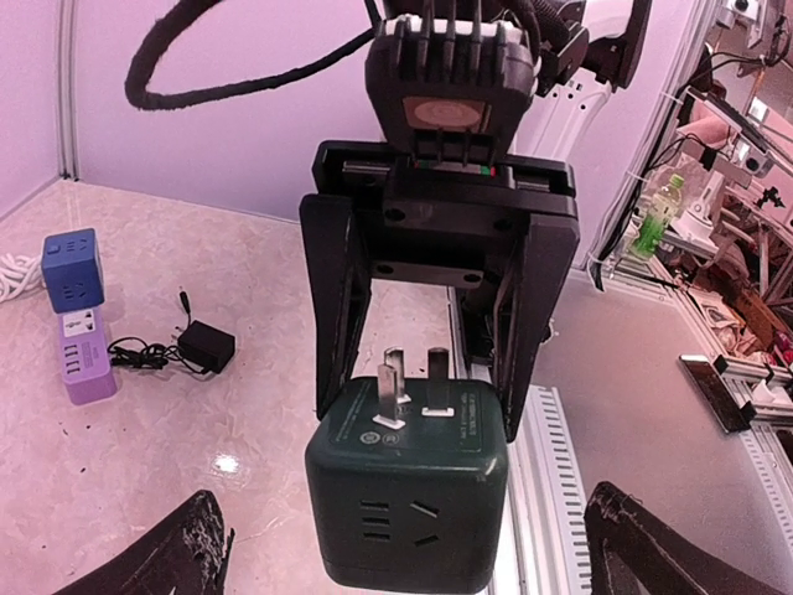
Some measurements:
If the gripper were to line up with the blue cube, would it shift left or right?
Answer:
Left
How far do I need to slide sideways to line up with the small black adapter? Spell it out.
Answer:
Left by eighteen centimetres
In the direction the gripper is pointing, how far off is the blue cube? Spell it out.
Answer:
Twenty-six centimetres
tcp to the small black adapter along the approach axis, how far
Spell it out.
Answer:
Twenty-seven centimetres
